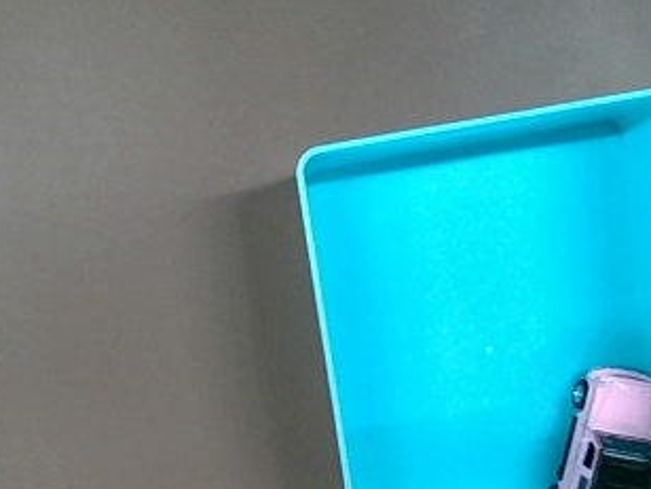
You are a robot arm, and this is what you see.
Depth reading at the pink jeep toy at (609, 462) in cm? Answer: 50.4 cm
Tell me if the turquoise bin at (461, 356) is beyond 40 cm from the camera. Answer: yes
Tell me the distance from the camera to the spot at (265, 341). (in cm) Answer: 52.6 cm
Give me the range from the camera to the spot at (512, 81). (in cm) Answer: 54.1 cm
How far does the spot at (552, 58) lie from the point of view of this shot in cm? Answer: 54.0 cm
Tell me the distance from the viewpoint to the spot at (273, 28). (in cm) Answer: 51.5 cm
the depth at the spot at (379, 47) in cm? Answer: 52.7 cm
